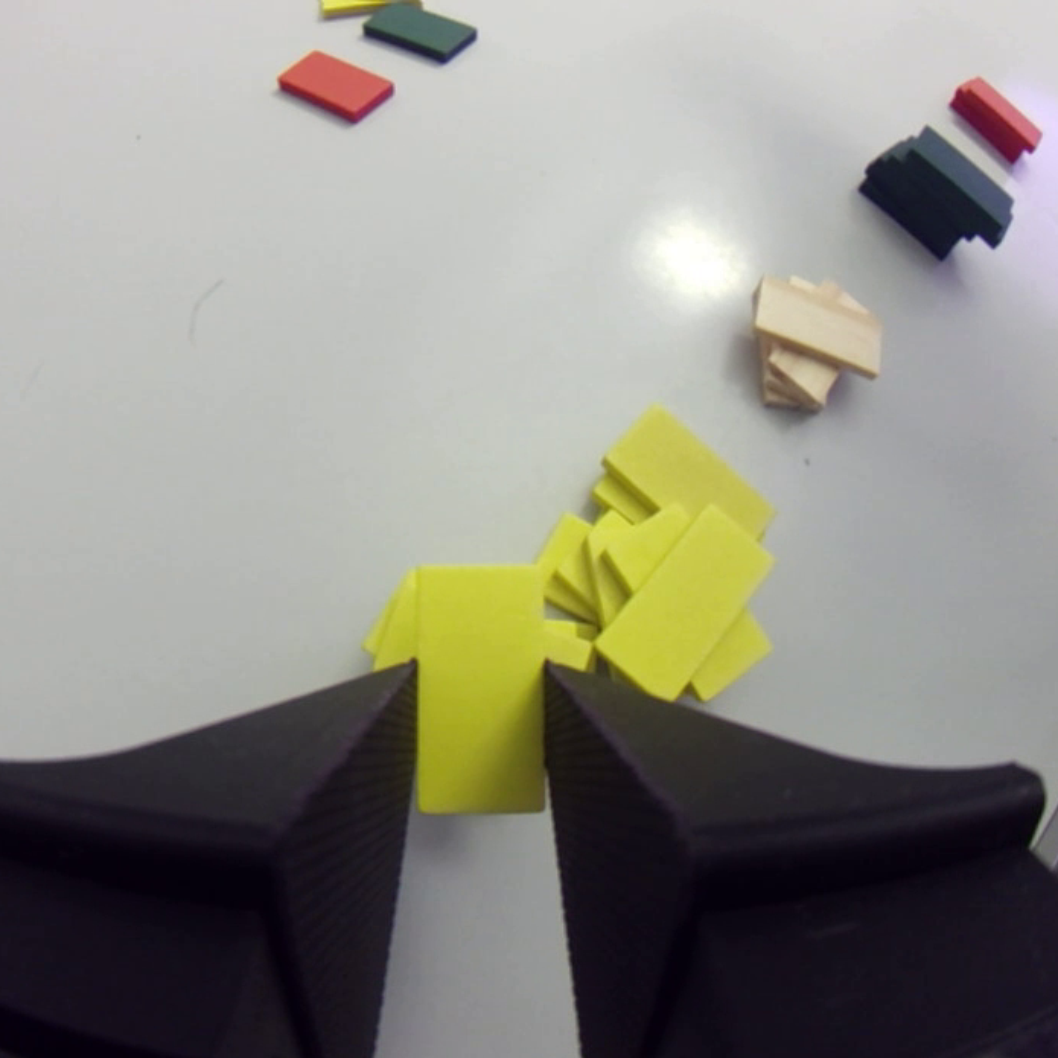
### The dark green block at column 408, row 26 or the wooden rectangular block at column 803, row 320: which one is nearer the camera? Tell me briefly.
The wooden rectangular block is closest.

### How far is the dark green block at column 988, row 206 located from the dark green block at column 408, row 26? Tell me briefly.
Just about 0.223 meters.

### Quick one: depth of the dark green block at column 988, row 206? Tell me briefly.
Estimated at 0.169 meters.

